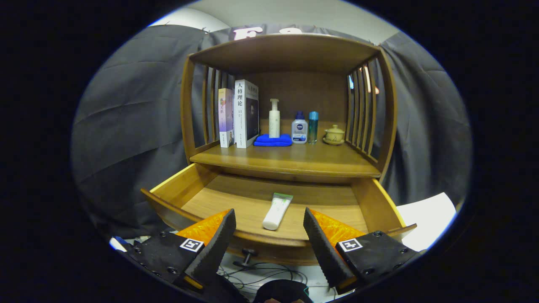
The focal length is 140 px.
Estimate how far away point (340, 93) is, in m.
0.507
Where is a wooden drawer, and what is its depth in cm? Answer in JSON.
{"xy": [203, 190], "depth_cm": 37.4}
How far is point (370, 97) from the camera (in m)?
0.323
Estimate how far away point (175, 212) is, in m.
0.159
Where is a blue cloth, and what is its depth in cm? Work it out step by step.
Location: (264, 141)
Opposite edges: (255, 140), (291, 140)
Apparent span = 291 - 255 = 36 px
Actual span ≈ 12.6 cm
Depth = focal length × actual span / apparent span = 140 × 12.6 / 36 = 49.0 cm
